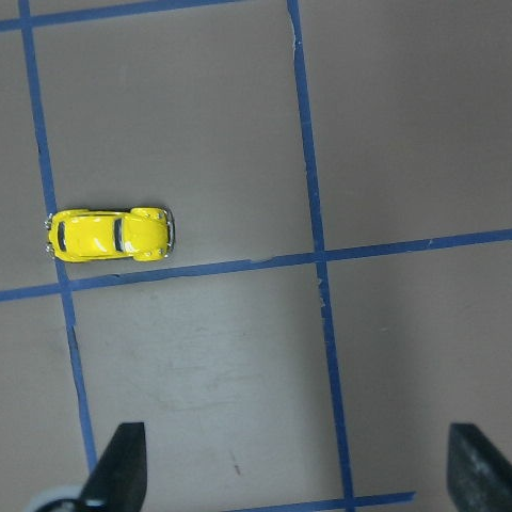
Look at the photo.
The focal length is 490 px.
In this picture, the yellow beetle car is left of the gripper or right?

Left.

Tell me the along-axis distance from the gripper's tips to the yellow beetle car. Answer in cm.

27.0 centimetres.

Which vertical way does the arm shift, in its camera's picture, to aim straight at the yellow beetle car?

Up.

